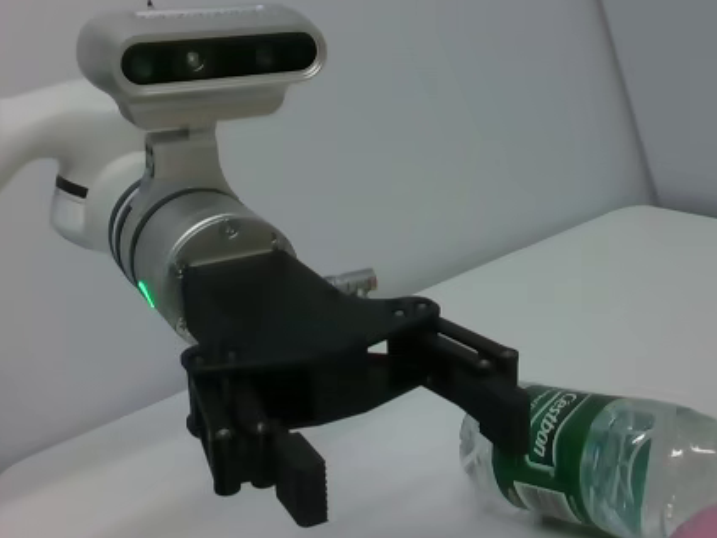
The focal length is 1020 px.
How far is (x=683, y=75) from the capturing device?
32.32 inches

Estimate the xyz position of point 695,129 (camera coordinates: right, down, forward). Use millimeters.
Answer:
(280, -115, 839)

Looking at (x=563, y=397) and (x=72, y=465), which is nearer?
(x=563, y=397)

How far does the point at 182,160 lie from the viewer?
0.435 meters

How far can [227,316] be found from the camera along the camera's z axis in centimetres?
36.0

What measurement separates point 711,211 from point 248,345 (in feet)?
2.076

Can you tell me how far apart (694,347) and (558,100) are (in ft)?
1.173

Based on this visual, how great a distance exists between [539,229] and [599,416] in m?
0.504

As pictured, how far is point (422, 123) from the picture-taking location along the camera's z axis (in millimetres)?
892

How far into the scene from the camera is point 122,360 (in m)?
0.861

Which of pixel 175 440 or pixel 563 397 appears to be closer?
pixel 563 397

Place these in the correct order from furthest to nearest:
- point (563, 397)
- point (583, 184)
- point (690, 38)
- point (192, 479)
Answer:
point (583, 184), point (690, 38), point (192, 479), point (563, 397)

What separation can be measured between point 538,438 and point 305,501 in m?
0.187

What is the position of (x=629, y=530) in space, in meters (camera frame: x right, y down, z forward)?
(0.114, 0.110, 0.434)

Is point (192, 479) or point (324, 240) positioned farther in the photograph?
point (324, 240)

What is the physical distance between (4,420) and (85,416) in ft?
0.201

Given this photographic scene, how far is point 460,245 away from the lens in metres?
0.927

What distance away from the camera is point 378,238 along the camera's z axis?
0.908 metres

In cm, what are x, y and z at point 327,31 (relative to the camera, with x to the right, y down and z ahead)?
(-2.6, -19.9, 85.3)

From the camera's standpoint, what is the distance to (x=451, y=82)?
2.916 feet

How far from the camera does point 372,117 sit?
88.0cm

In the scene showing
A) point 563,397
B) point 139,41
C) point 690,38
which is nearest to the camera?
point 139,41

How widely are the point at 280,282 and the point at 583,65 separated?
0.610 meters
